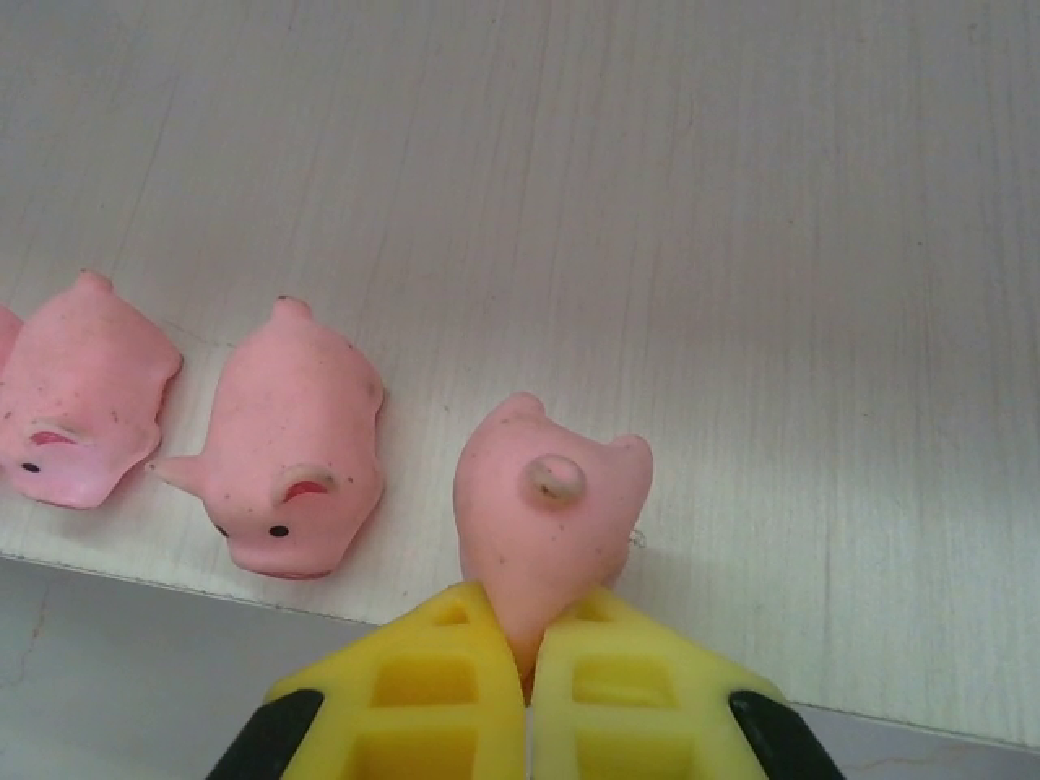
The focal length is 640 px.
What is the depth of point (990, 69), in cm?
11.5
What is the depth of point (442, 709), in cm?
6.0
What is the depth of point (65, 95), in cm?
19.8
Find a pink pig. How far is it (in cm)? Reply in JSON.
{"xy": [286, 472], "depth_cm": 10.0}
